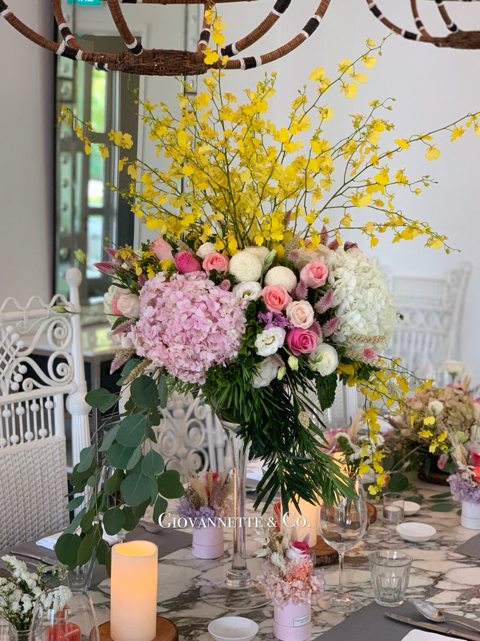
how wide the led pillar candle near (x=303, y=521) is in m?
Answer: 0.06 m.
Please estimate the real-world length of the wine glass near (x=342, y=539), taking its longest visible dimension. Report lengths in m.
Answer: 0.23 m.
From this vantage point, how far off is the wine glass near (x=342, y=539) in m?
Answer: 2.22 m.
What distance is the glass trumpet vase near (x=238, y=570) from the camera at in m?
Answer: 2.28 m.
